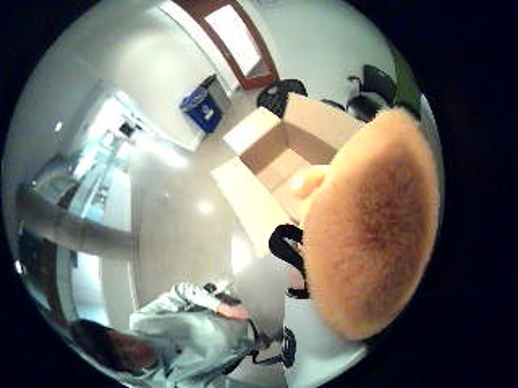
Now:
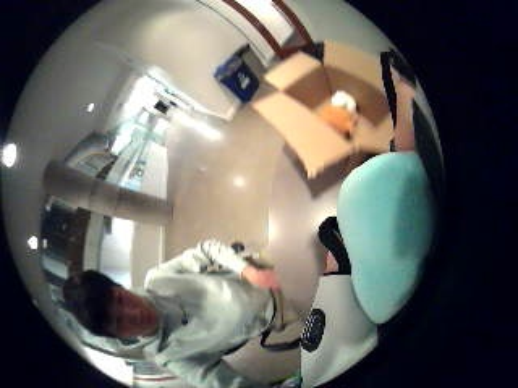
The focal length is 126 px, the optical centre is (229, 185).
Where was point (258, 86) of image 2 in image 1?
[221, 118]
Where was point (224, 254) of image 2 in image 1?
[198, 295]
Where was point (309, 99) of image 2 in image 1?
[265, 158]
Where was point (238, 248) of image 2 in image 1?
[211, 289]
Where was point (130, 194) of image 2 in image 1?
[93, 226]
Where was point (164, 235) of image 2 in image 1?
[132, 271]
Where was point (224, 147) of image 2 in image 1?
[187, 178]
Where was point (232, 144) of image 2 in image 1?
[195, 175]
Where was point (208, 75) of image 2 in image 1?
[174, 104]
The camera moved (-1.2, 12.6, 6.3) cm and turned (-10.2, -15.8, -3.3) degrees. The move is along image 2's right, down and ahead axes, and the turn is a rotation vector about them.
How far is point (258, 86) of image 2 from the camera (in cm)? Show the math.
In image 1: (221, 118)
Lens distortion: too large to triangulate
Estimated depth ≈ 200.6 cm
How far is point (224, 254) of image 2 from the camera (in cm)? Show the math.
In image 1: (198, 295)
Lens distortion: too large to triangulate
Estimated depth ≈ 52.4 cm
